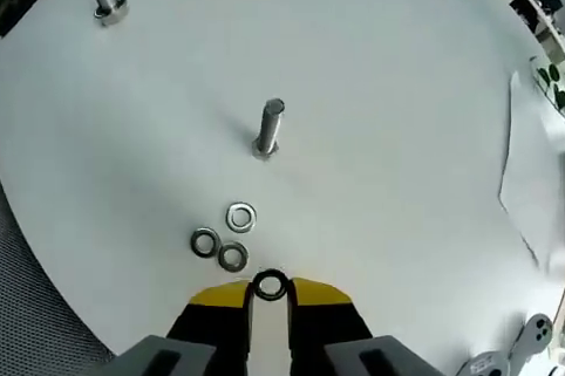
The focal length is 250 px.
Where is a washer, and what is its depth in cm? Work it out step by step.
Position in the image: (238, 206)
Edges: (226, 217), (256, 217)
Apparent size = 256 − 226 = 30 px
Actual size ≈ 1.9 cm
Distance from the camera = focal length × actual size ÷ apparent size = 250 × 1.9 ÷ 30 = 15.8 cm
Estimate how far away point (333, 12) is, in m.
0.203
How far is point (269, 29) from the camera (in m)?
0.191
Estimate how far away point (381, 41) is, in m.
0.200
